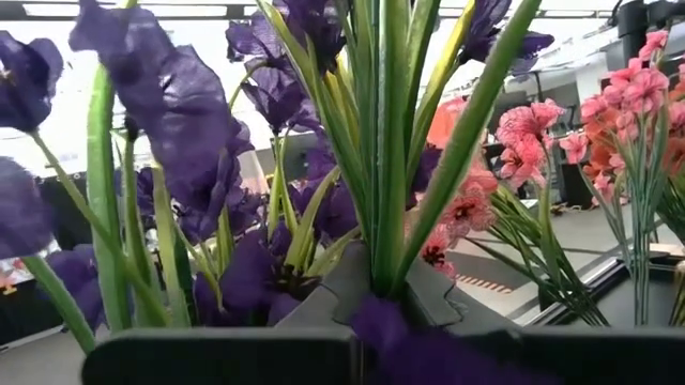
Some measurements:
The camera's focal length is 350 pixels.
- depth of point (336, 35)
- 9.8 centimetres.
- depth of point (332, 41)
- 9.9 centimetres.
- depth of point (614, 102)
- 33.9 centimetres.
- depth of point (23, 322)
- 364.9 centimetres.
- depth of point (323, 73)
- 10.1 centimetres.
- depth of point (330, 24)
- 9.8 centimetres.
